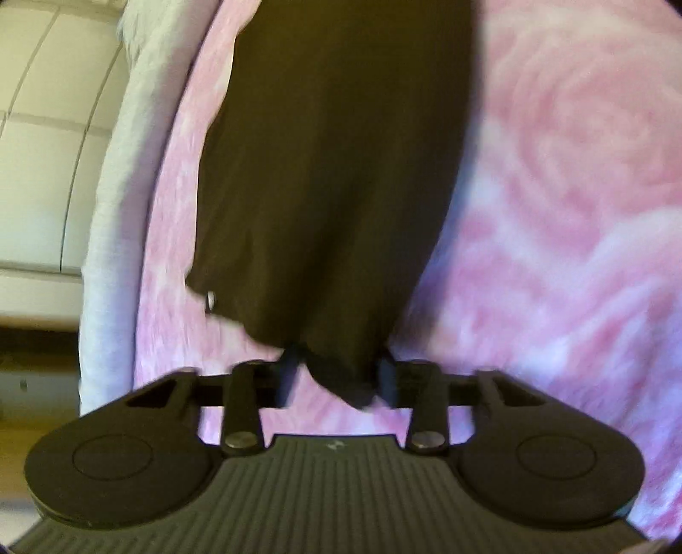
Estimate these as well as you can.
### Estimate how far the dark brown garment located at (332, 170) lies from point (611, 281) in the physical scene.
about 12.6cm

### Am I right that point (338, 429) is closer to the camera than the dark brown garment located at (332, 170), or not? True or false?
false

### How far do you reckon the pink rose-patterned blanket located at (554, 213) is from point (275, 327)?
about 13.8cm

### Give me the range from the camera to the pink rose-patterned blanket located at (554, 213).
about 9.9cm

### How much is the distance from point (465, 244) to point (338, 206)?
about 5.8cm

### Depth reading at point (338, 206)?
about 14.0cm

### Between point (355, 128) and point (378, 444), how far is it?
about 12.7cm

